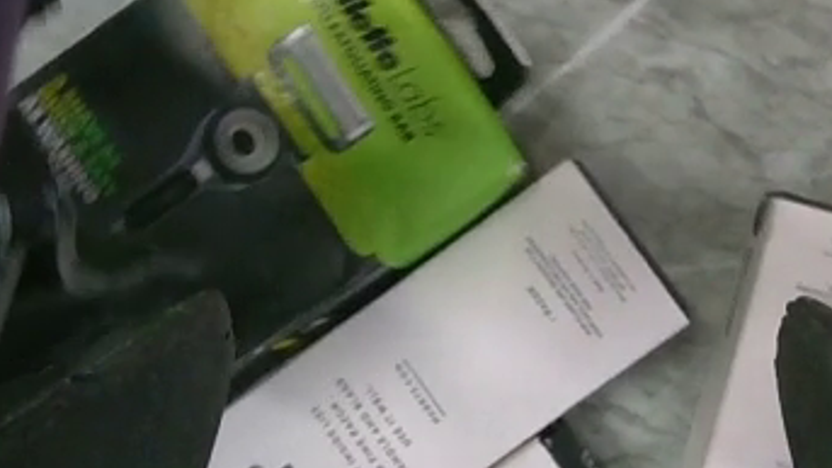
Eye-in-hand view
how far is the white box located at 542,301 off the gripper centerline, left or right? -> Right by 0.008m
would 0.04m of forward travel leave the gripper short of the white box located at 542,301
Write 1 for yes and 0 for no. -> 1
